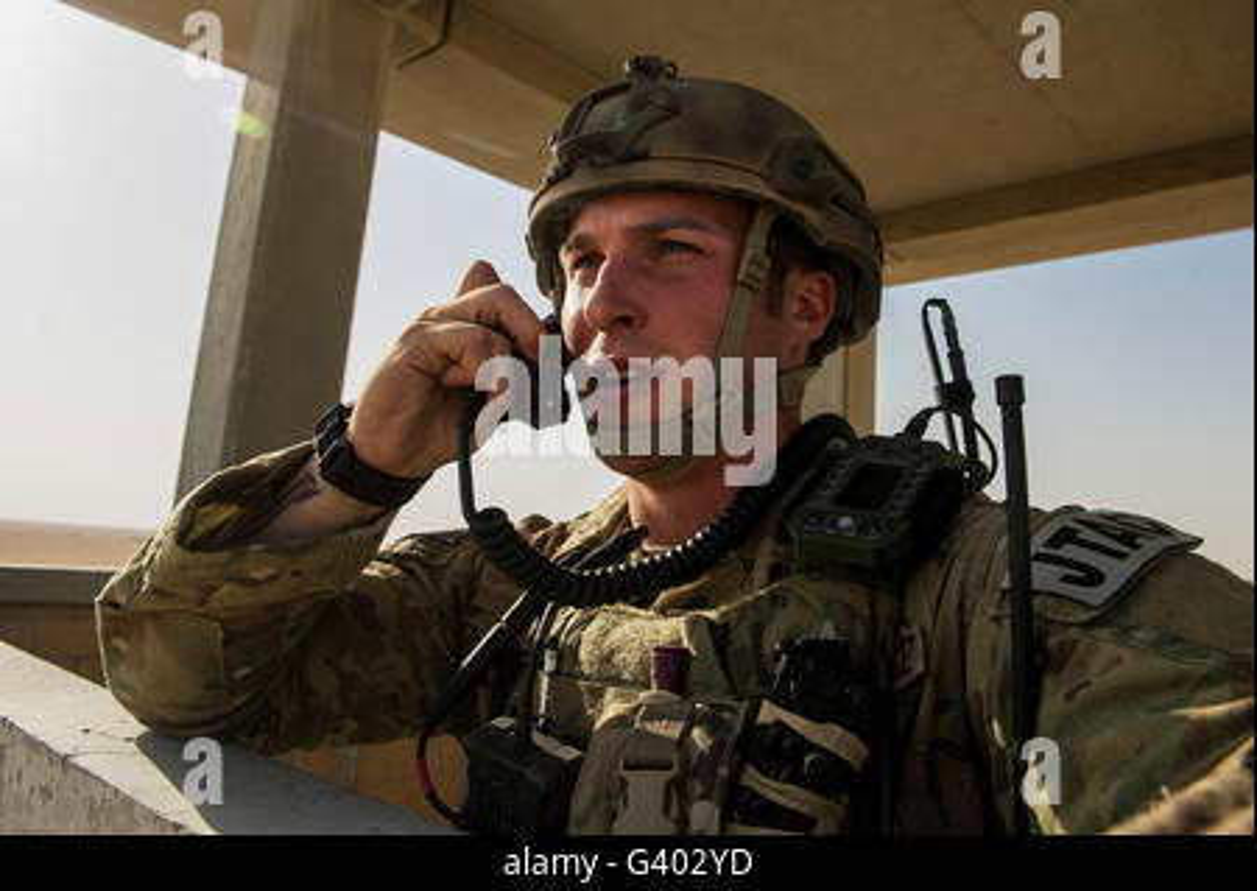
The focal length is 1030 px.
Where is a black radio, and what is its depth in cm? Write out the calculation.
Pixel: (881, 504)
Endpoints: (794, 546), (965, 462)
Apparent span = √((965 − 794)² + (546 − 462)²) = 191 px
Real span ≈ 12.8 cm
Depth = focal length × real span ÷ apparent span = 1030 × 12.8 ÷ 191 = 69.0 cm
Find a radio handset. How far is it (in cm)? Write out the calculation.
Pixel: (543, 384)
Endpoints: (532, 425), (557, 317)
Apparent span = √((557 − 532)² + (425 − 317)²) = 111 px
Real span ≈ 8.8 cm
Depth = focal length × real span ÷ apparent span = 1030 × 8.8 ÷ 111 = 81.7 cm
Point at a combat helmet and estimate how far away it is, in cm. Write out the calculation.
Pixel: (716, 163)
Endpoints: (562, 121), (881, 252)
Apparent span = √((881 − 562)² + (252 − 121)²) = 345 px
Real span ≈ 28.3 cm
Depth = focal length × real span ÷ apparent span = 1030 × 28.3 ÷ 345 = 84.5 cm
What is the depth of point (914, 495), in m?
0.676
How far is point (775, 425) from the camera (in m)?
0.841
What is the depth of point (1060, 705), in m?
0.567
